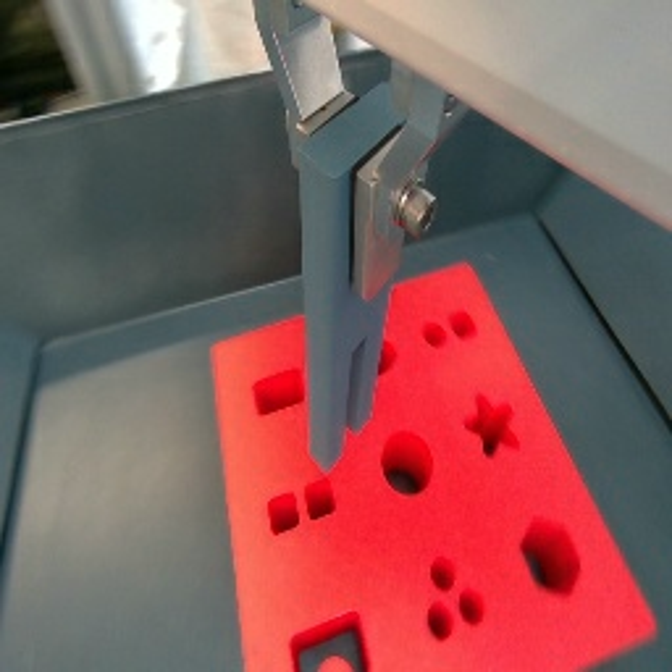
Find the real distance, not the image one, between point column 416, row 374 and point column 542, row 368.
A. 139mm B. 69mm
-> A.
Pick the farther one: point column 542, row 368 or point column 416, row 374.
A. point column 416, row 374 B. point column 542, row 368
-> B.
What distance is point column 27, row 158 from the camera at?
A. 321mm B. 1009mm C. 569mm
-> A.
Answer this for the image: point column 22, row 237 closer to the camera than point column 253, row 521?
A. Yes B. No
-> B.
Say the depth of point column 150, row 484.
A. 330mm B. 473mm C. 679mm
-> A.
